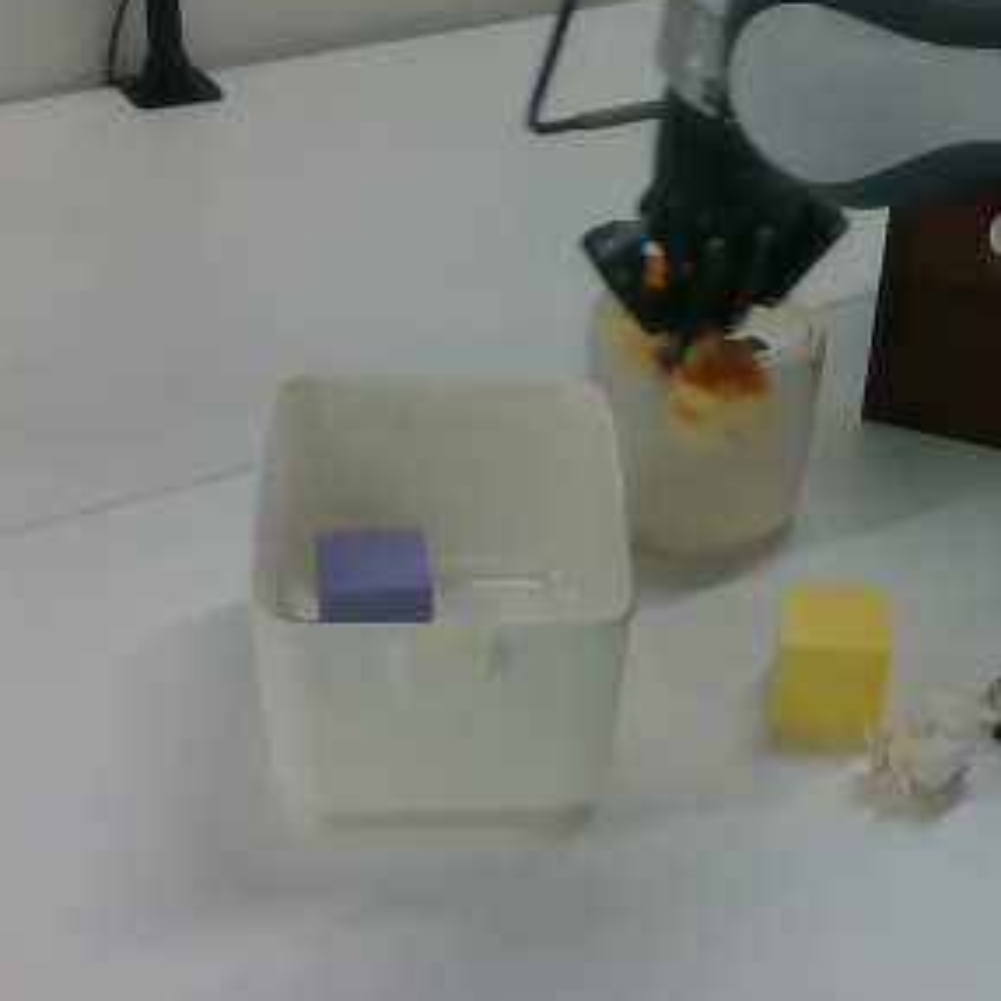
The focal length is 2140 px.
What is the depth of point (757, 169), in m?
0.90
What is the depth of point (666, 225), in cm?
94.2
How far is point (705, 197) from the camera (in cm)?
91.9
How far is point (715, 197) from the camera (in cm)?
91.7
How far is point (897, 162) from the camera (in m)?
0.73
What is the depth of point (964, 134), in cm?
71.3
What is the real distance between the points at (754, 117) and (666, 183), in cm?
18.8
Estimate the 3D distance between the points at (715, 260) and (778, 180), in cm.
6.7
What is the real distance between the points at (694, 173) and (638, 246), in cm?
5.6
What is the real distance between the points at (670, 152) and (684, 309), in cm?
9.4
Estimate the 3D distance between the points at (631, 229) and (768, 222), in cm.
6.2
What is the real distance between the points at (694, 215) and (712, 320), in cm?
8.6
